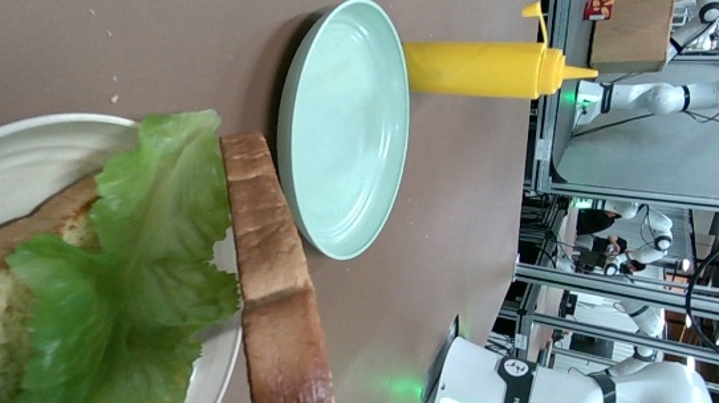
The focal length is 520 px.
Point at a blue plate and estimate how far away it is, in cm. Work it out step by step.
Position in the image: (342, 146)
Edge pixels: (342, 4), (342, 259)
Apparent size = 259 - 4 = 255 px
Physical size ~ 19.5 cm
Distance = focal length * physical size / apparent size = 520 * 19.5 / 255 = 39.8 cm
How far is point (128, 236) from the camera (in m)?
0.193
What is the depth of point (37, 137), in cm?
20.0
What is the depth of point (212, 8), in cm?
28.6
